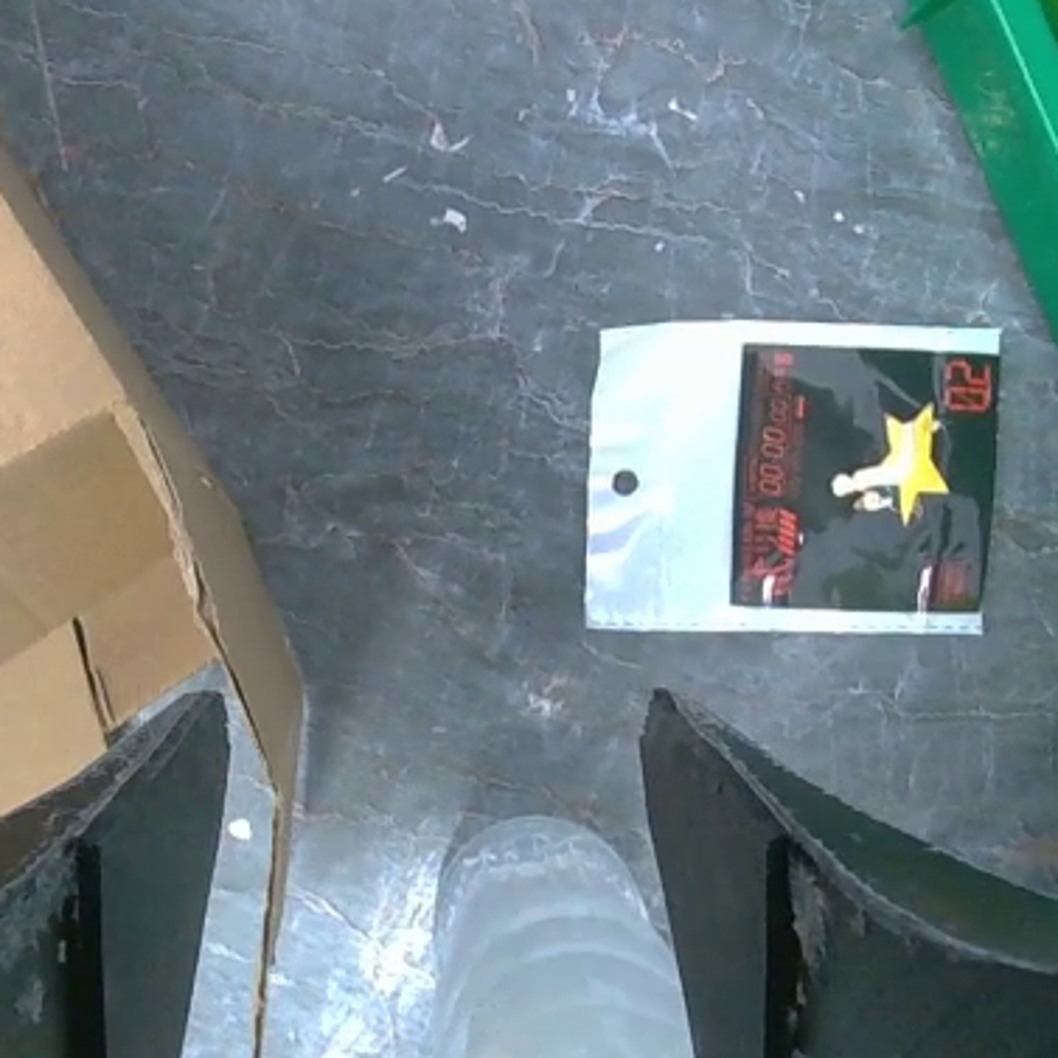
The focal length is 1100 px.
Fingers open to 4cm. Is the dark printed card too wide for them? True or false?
true
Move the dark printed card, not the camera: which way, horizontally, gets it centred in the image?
left
